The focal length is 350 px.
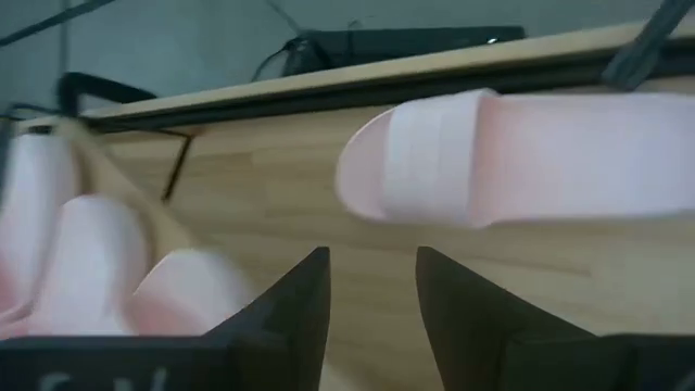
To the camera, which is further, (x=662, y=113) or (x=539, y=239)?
(x=539, y=239)

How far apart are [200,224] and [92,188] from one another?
16.8cm

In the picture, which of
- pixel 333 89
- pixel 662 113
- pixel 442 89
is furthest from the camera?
pixel 333 89

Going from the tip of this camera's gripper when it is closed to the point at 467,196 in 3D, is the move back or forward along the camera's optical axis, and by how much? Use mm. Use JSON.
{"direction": "forward", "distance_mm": 135}

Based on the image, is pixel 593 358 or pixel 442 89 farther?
pixel 442 89

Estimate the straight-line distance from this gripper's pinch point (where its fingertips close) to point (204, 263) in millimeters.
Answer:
125

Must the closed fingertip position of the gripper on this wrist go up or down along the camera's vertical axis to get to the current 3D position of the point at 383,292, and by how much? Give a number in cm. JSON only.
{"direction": "down", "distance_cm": 6.7}

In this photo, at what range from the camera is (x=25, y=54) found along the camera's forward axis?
256.8cm

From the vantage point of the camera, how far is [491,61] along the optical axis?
0.918 ft

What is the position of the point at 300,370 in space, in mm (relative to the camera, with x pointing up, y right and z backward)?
(-31, -8, -62)

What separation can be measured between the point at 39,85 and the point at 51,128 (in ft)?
9.76

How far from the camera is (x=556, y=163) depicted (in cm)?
22.9

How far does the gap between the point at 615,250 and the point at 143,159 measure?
1.766ft

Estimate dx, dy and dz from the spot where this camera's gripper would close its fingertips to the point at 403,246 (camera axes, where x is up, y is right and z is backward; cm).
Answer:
(-2.4, 4.2, -20.5)

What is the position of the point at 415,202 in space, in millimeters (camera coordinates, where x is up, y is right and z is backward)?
(-3, 53, -262)

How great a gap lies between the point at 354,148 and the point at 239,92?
0.563 ft

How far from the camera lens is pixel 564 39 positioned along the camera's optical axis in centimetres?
26.2

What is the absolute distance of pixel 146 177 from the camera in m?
0.49

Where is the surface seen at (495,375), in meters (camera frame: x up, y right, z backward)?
(-0.032, 0.027, -0.063)

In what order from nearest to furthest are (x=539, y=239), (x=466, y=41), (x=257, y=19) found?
1. (x=539, y=239)
2. (x=466, y=41)
3. (x=257, y=19)

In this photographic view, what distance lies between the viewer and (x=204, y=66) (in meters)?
1.68

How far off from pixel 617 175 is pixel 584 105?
54mm

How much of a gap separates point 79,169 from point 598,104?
0.38 m

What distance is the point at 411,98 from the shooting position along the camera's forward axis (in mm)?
306

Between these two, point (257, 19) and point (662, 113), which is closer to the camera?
point (662, 113)

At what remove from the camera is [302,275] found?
83 millimetres

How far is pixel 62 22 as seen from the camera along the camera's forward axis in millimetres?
2341
